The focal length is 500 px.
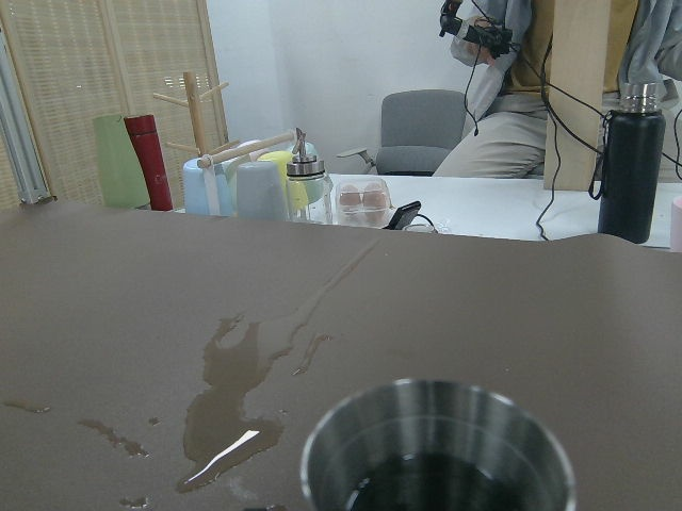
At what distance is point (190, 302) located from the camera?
42.6 cm

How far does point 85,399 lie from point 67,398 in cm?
1.3

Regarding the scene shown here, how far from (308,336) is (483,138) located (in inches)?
44.76

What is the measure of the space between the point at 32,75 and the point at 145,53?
1.449 ft

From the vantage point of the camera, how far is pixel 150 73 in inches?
64.50

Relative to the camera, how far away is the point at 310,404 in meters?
0.287

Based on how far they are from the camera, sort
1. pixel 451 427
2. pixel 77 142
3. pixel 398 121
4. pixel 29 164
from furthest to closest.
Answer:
1. pixel 398 121
2. pixel 77 142
3. pixel 29 164
4. pixel 451 427

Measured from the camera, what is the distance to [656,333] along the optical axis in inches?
12.75

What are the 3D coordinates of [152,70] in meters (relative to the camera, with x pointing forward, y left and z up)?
(1.647, 0.627, 0.625)

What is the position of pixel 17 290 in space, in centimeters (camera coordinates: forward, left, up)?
(48.2, 31.6, -3.1)

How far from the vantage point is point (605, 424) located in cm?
25.2

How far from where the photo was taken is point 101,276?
1.642 ft

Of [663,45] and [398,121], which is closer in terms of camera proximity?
[663,45]

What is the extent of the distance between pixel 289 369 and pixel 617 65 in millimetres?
1340

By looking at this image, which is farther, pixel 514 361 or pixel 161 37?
pixel 161 37

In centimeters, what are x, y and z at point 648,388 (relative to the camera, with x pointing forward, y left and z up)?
(27.6, -17.1, -7.3)

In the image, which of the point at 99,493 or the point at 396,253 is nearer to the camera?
the point at 99,493

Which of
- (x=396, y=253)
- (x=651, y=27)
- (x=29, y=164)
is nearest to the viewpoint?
(x=396, y=253)

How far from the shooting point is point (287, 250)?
1.729 ft

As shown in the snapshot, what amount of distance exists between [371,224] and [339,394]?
62.5 cm

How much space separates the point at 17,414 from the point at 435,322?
0.908 feet

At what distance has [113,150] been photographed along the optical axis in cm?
79.4

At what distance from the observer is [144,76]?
1616 mm
